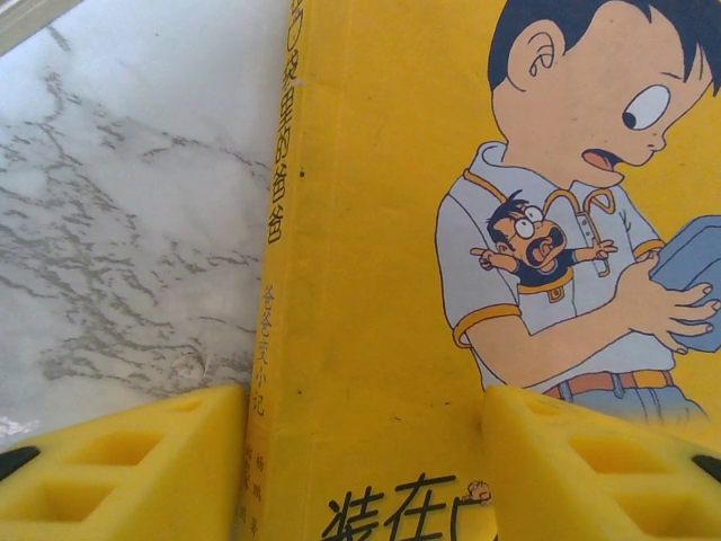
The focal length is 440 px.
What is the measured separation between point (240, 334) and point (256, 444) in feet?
0.071

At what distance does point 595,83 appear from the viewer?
10.2 centimetres

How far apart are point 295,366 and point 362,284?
2.0cm

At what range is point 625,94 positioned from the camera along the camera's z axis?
4.12 inches

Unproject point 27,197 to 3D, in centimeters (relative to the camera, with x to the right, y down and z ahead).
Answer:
(-5.9, -1.3, 7.7)

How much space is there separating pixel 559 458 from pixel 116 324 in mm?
79

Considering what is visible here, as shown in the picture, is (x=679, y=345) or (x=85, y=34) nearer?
(x=85, y=34)

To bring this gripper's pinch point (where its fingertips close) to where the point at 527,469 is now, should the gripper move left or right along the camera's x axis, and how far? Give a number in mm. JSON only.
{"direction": "right", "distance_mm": 26}

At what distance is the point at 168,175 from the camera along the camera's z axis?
0.085m

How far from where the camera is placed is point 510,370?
9.8cm

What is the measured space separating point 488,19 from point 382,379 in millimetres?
78

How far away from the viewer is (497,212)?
0.096 metres

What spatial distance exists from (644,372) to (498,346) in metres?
0.044

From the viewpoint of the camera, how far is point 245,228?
0.090 metres

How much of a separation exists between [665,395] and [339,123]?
0.105 meters

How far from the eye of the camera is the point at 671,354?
11.1 centimetres

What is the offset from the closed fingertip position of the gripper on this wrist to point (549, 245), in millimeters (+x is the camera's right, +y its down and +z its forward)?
(42, -35, 5)

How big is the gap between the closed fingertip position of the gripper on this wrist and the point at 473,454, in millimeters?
27

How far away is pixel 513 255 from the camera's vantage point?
97 millimetres

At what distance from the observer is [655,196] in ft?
0.356

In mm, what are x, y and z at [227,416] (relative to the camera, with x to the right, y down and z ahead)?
(-25, 28, 83)

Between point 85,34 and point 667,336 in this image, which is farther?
point 667,336

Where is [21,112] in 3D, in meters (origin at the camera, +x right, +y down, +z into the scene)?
(-0.059, -0.027, 0.077)
